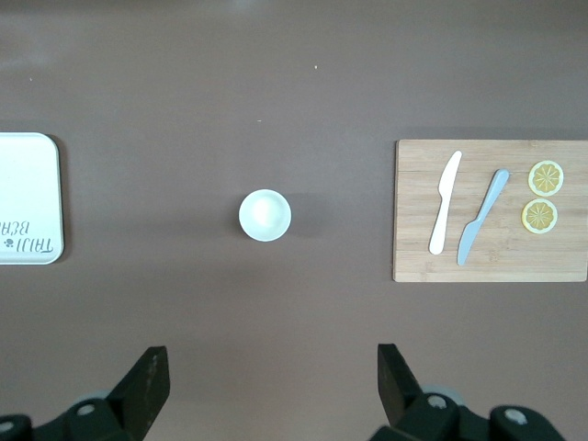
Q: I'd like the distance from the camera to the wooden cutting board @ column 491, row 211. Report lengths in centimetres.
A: 58.9cm
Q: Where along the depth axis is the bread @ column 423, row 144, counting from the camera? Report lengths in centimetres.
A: not visible
